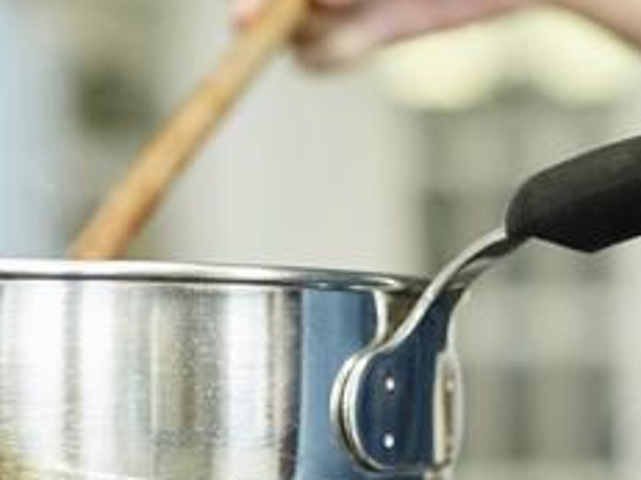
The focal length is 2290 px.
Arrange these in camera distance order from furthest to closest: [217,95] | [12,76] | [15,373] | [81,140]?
[81,140] → [12,76] → [217,95] → [15,373]

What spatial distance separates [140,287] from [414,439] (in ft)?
0.33

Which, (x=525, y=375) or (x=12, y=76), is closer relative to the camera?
(x=12, y=76)

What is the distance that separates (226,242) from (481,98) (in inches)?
23.5

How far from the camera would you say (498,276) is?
458 centimetres

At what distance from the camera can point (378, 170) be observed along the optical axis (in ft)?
15.1

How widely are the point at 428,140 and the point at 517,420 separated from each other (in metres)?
0.59

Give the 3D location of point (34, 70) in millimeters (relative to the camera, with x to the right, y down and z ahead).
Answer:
(-427, -253, 3435)

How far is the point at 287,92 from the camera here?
4.61 meters

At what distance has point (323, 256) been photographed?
464cm

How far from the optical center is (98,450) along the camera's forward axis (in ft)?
1.88

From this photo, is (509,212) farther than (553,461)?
No

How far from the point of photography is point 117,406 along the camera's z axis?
0.57 metres

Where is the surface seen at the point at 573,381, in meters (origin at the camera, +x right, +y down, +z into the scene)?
(0.50, 0.28, 4.57)

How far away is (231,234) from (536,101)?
0.68 metres

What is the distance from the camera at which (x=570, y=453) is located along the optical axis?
14.9 ft

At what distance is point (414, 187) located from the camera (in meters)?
4.62

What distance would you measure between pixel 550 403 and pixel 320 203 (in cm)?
61

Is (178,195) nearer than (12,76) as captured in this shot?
No

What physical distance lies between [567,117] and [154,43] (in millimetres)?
856

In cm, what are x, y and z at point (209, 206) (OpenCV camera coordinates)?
(-22, -7, 454)

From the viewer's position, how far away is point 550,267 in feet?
15.1

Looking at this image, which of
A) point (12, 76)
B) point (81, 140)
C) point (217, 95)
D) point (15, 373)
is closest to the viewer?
point (15, 373)
